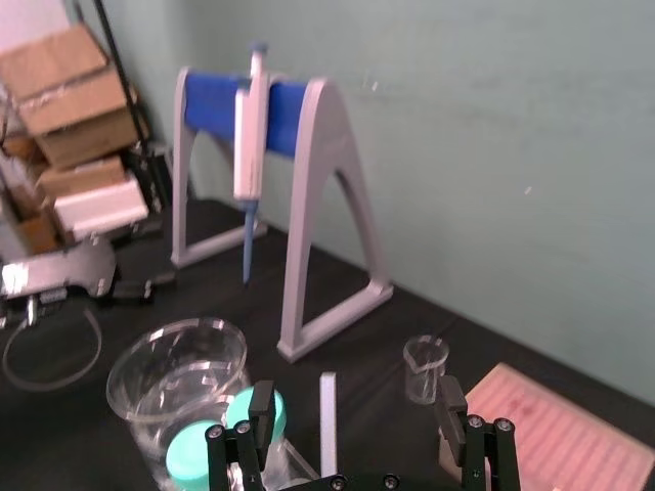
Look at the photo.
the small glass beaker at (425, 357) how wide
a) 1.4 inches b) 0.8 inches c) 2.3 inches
a
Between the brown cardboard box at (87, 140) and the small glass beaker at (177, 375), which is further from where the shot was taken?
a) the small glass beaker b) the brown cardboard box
b
